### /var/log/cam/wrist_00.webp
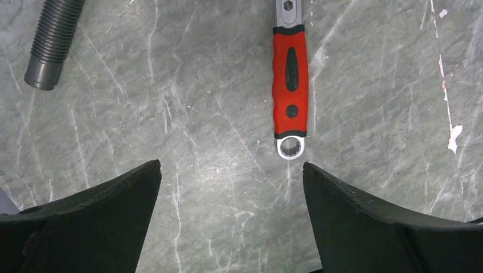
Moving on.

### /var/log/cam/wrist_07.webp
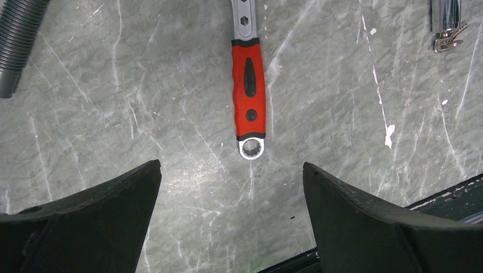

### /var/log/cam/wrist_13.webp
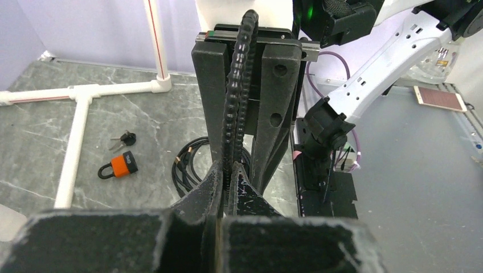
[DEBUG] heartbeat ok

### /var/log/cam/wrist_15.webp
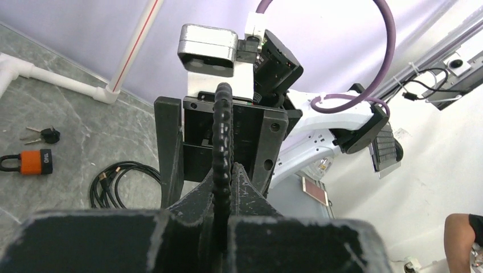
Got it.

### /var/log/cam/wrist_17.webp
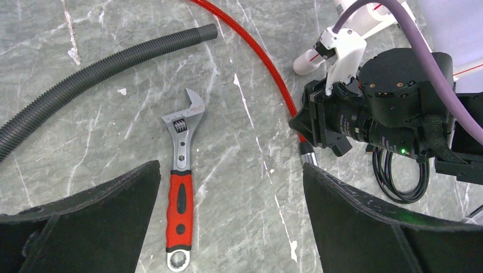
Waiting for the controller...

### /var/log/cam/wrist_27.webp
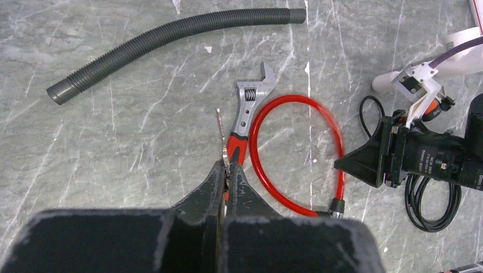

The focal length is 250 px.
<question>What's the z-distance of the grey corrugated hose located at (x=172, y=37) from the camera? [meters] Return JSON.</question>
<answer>{"value_m": 0.348}</answer>
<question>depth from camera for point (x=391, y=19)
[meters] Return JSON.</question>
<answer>{"value_m": 0.508}</answer>
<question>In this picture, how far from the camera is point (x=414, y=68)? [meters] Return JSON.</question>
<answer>{"value_m": 0.311}</answer>
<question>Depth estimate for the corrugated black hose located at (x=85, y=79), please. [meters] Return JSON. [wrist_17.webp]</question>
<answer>{"value_m": 0.320}</answer>
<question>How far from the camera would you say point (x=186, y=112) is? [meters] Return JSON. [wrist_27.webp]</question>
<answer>{"value_m": 0.365}</answer>
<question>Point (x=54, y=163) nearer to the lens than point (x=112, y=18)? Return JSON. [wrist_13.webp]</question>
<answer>{"value": true}</answer>
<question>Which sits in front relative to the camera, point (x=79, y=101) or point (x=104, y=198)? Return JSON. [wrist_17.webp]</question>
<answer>{"value": "point (x=104, y=198)"}</answer>
